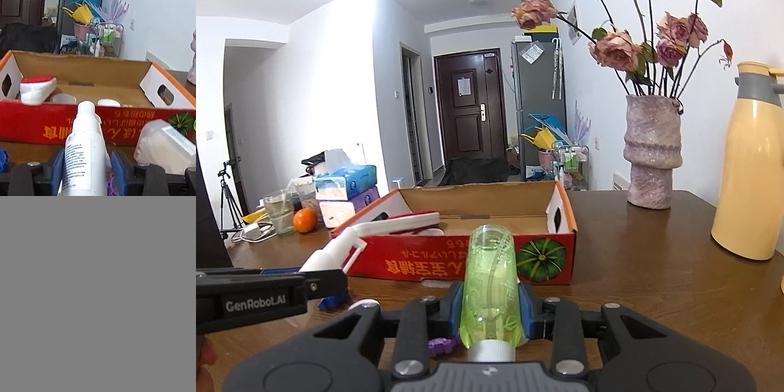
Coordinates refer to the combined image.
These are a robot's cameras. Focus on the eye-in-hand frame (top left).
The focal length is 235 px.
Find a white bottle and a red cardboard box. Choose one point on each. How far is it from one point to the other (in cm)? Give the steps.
White bottle: pixel (84, 179), depth ~ 12.0 cm
Red cardboard box: pixel (34, 125), depth ~ 31.2 cm
Difference across the image ~ 7.2 cm
Depth difference = 31.2 - 12.0 = 19.2 cm
Straight-line distance = sqrt(difference across the image**2 + depth difference**2) = sqrt(7.2**2 + 19.2**2) = 20.5 cm
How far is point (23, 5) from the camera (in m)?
4.391
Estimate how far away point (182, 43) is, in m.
1.246
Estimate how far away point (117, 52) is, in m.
2.233
